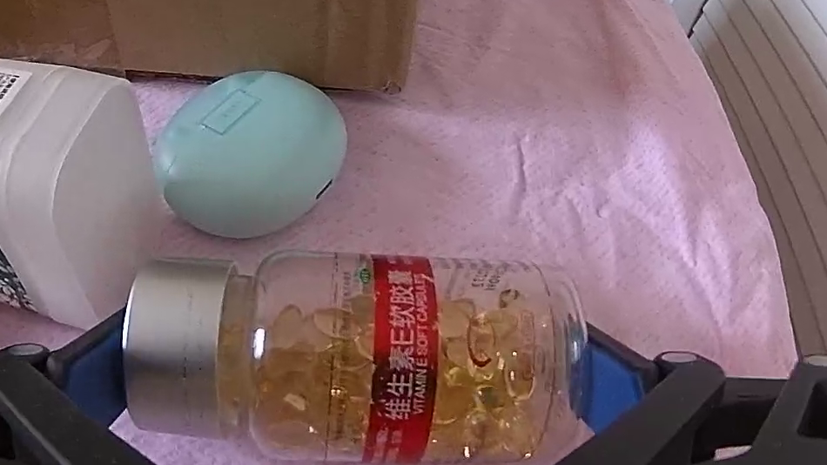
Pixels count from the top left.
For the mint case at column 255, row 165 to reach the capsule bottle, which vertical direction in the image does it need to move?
Down

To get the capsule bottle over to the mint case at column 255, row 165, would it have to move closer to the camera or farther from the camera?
Farther

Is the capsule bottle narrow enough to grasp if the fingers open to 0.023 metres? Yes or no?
No

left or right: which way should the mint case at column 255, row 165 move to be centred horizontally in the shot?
Right

